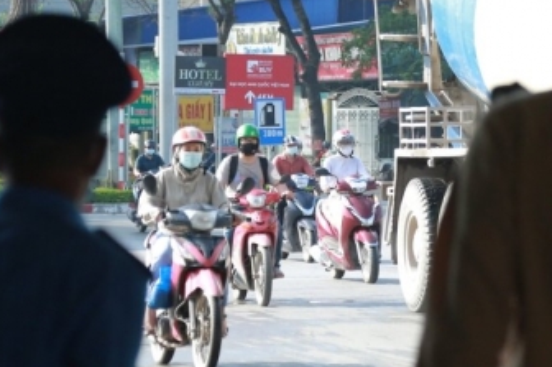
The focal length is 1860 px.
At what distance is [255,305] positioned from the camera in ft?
57.3

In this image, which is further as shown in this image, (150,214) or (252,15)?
(252,15)

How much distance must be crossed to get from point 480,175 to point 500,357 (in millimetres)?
254

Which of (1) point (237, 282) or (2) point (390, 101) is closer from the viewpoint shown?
(1) point (237, 282)

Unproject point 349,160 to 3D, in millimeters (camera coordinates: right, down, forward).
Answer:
(783, -246, 19866)

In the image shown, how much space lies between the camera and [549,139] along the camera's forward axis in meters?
2.53

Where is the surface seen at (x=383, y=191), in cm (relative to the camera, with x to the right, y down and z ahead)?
(124, 10, 2141)

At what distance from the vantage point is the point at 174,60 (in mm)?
32866

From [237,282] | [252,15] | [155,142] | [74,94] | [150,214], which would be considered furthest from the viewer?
[252,15]

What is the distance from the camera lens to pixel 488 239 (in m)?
2.53

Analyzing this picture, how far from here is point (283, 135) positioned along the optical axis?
31.1m

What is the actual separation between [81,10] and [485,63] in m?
43.6

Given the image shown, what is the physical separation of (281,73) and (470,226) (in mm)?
29435

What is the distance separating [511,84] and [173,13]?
31.9m

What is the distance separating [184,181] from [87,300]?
9886mm

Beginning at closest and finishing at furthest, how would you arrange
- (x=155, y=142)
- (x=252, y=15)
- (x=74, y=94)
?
(x=74, y=94)
(x=155, y=142)
(x=252, y=15)

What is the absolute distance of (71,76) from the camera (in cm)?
281

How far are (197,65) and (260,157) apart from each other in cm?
1458

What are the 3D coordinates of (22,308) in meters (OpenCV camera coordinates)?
(-0.37, 0.18, 2.70)

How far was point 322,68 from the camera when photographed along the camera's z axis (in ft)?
172

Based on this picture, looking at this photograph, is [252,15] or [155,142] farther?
[252,15]

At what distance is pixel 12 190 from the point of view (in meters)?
2.82

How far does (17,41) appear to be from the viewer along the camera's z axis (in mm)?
2804
